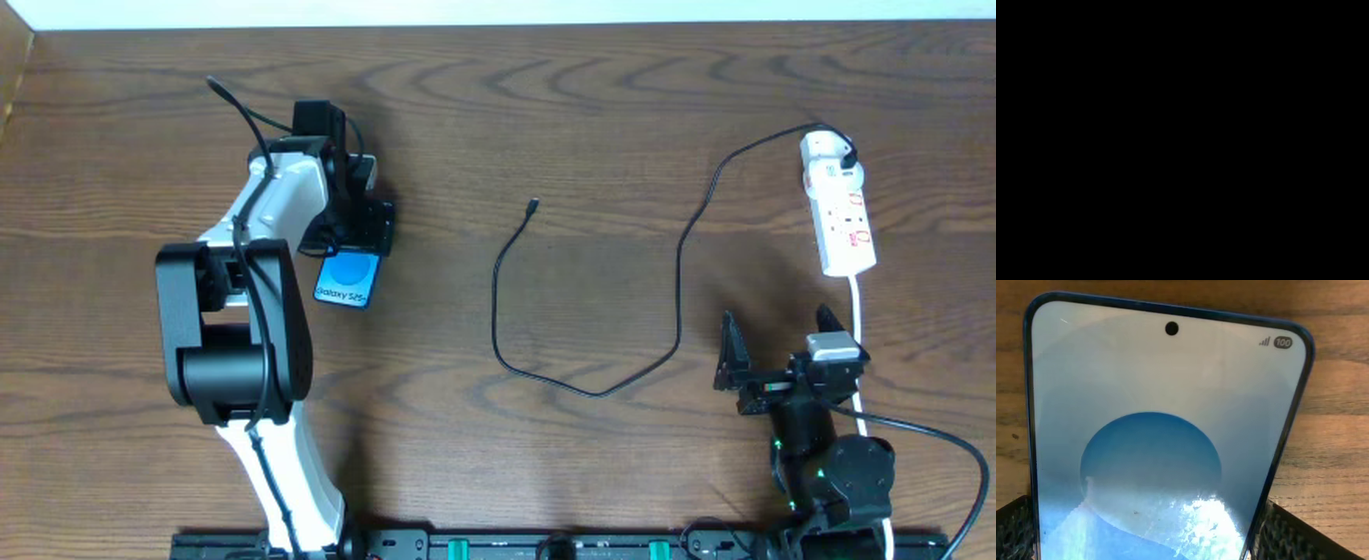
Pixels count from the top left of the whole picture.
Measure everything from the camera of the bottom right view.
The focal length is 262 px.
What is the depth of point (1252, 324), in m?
0.068
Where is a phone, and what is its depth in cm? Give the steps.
Position in the image: (1162, 397)
Edges: (1028, 428), (1290, 428)
Apparent size = 1290 - 1028 = 262 px
Real size ≈ 8.0 cm
Depth = focal length × real size / apparent size = 262 × 8.0 / 262 = 8.0 cm
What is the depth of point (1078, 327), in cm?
6.8
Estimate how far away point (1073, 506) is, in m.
0.088
